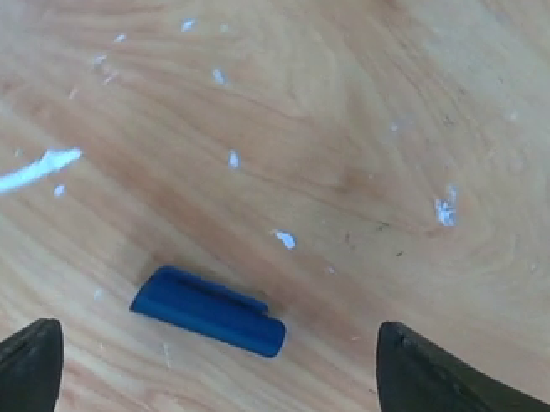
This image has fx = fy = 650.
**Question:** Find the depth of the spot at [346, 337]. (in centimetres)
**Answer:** Approx. 18.9 cm

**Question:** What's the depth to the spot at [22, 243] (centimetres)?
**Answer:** Approx. 16.9 cm

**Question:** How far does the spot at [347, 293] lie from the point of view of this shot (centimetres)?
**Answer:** Approx. 18.4 cm

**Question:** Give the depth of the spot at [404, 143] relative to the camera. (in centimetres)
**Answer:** Approx. 17.1 cm

